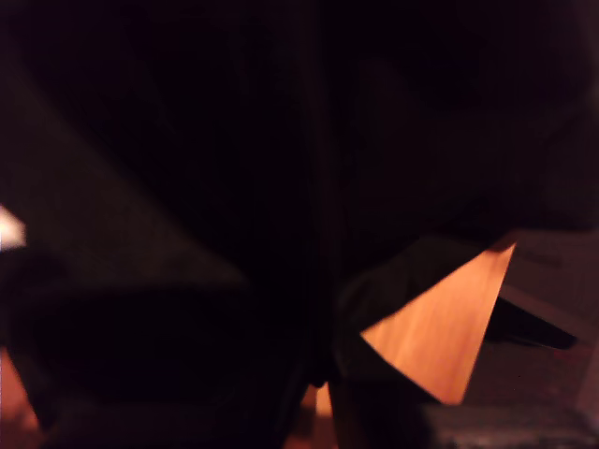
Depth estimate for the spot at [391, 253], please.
183 millimeters
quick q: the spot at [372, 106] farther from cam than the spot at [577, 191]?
Nope
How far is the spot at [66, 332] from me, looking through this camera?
153 millimeters
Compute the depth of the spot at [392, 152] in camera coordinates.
179 millimeters
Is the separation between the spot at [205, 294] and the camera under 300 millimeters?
Yep
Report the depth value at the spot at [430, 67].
178 millimeters
